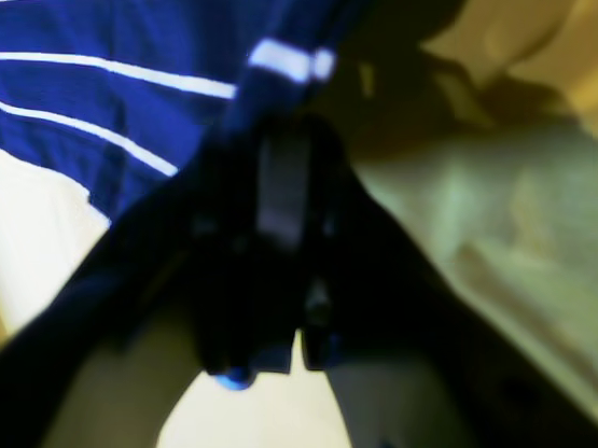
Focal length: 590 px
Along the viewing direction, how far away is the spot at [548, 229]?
approx. 13.1 cm

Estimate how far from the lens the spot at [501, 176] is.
approx. 13.3 cm

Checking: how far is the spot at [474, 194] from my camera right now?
approx. 13.9 cm

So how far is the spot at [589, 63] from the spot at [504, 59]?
approx. 1.6 cm

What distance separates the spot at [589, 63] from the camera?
approx. 11.3 cm

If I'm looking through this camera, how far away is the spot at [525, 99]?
approx. 12.4 cm

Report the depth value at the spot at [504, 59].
approx. 12.3 cm

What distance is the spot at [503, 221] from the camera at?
approx. 13.7 cm

